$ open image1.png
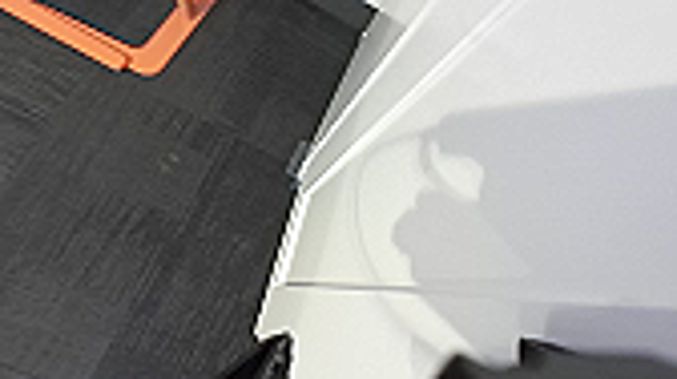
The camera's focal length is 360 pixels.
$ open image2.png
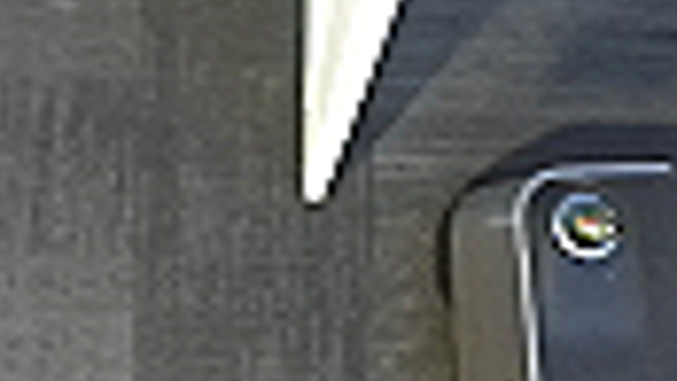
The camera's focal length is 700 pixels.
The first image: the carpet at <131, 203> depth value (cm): 79.4
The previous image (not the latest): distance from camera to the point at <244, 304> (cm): 82.7
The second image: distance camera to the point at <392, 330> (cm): 80.3
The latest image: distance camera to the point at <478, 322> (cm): 63.9
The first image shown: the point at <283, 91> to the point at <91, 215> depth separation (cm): 22.1
